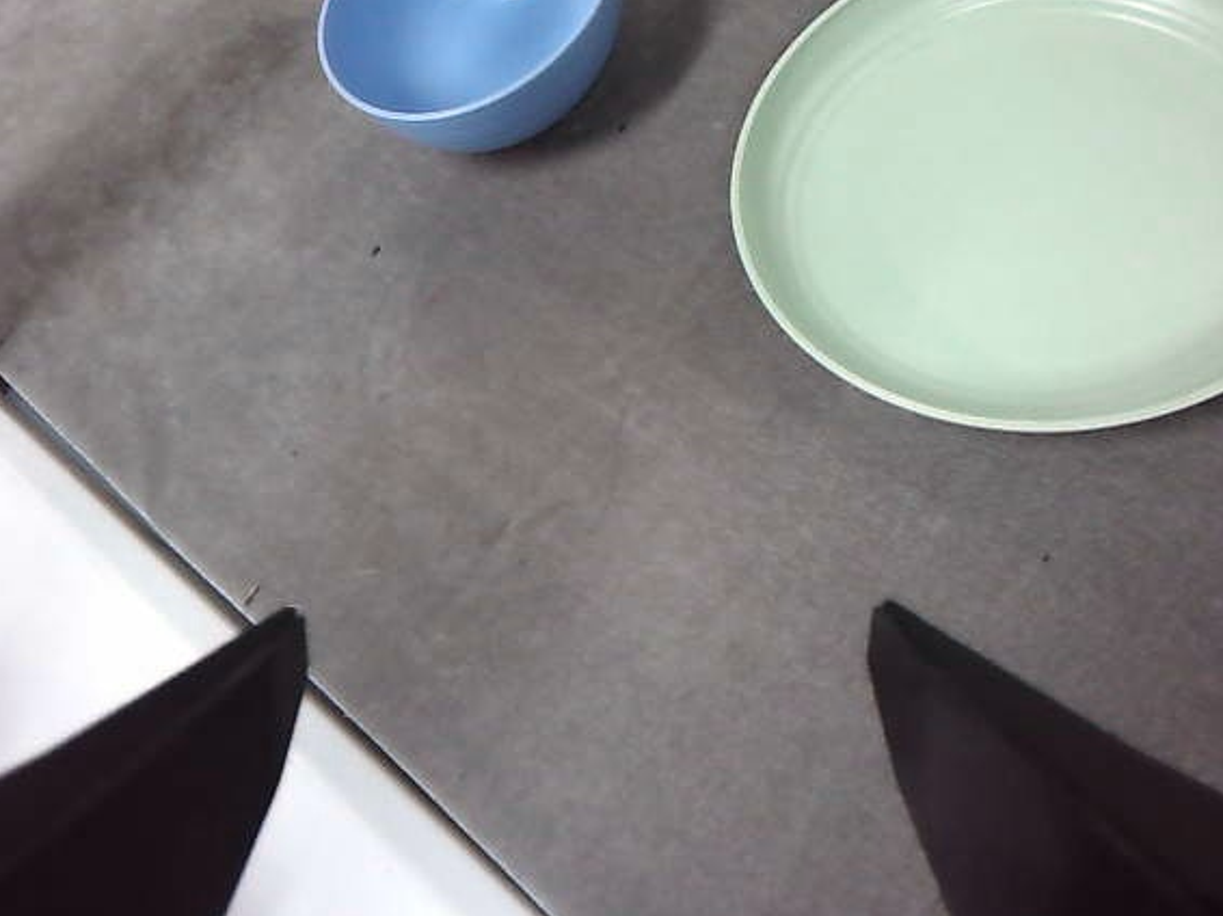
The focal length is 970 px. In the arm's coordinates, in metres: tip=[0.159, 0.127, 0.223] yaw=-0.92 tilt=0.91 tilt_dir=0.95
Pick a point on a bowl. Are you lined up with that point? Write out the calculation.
Bowl: pixel (474, 11)
Where the gripper would land if lowered vertically: (829, 801)
Gap right in the picture ≈ -0.124 m
Gap up in the picture ≈ 0.352 m
Picture right, in the arm's axes = (cos(yaw), sin(yaw)) = (cos(-0.92), sin(-0.92)) = (0.606, -0.796)
Picture up, in the arm's axes = (-sin(yaw), cos(yaw)) = (0.796, 0.606)
Move = gap right × picture right + gap up × picture up = -0.124 × (0.606, -0.796) + 0.352 × (0.796, 0.606) = (0.205, 0.312) m
Target = tip + move = (0.159, 0.127) + (0.205, 0.312) = (0.364, 0.439) m
Length of the move = √(0.205² + 0.312²) = 0.373 m
Lined up (within 0.02 m)? 0.373 ≥ 0.02, so no
